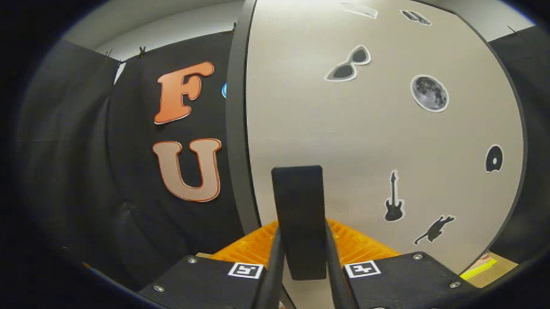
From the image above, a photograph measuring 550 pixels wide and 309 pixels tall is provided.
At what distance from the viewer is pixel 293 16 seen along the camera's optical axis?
0.524 ft

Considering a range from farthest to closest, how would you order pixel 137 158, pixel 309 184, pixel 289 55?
1. pixel 137 158
2. pixel 289 55
3. pixel 309 184

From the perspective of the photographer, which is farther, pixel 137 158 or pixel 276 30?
pixel 137 158

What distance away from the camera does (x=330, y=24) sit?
152 mm

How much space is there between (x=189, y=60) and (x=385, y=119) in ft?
3.032

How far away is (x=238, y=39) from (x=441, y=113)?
8.72 inches

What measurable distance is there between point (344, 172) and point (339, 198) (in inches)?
1.00

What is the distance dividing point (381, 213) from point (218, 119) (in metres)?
0.727

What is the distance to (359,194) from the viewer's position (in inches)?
5.79

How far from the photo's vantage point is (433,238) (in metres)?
0.138

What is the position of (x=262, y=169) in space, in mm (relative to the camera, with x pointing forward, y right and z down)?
(163, -10, 15)

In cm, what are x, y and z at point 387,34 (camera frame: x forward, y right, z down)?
(14.1, 11.4, -14.4)

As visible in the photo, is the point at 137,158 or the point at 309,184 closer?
the point at 309,184

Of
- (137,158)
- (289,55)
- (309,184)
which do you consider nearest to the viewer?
(309,184)

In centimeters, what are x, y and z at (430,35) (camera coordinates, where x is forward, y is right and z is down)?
(13.1, 17.8, -16.3)

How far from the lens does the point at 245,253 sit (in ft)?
0.323

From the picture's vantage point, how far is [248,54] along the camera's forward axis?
16.5 cm

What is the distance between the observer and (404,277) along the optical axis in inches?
1.99

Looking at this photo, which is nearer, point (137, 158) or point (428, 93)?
point (428, 93)

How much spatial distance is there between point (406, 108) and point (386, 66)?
0.160 feet

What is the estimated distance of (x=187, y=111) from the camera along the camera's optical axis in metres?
0.748

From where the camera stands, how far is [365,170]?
14.6cm

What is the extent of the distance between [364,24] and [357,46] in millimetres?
43
